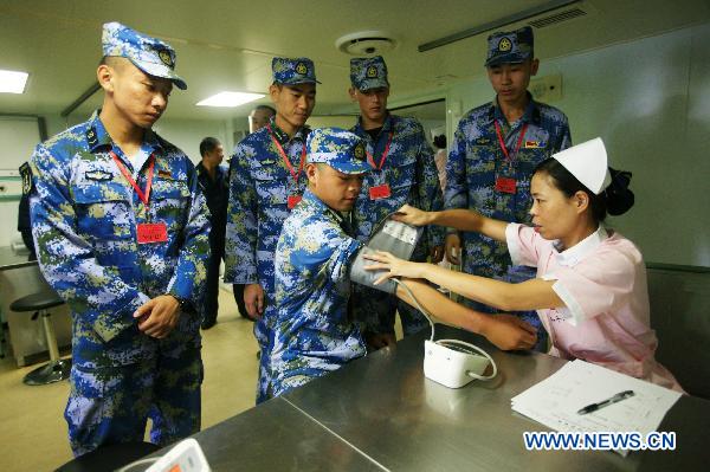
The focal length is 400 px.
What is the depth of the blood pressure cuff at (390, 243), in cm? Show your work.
Edges: (400, 222), (368, 286)
Physical size ≈ 25.1 cm
Size in pixels = √((400 - 368)² + (286 - 222)²) = 72 px
Depth = focal length × physical size / size in pixels = 400 × 25.1 / 72 = 139.4 cm
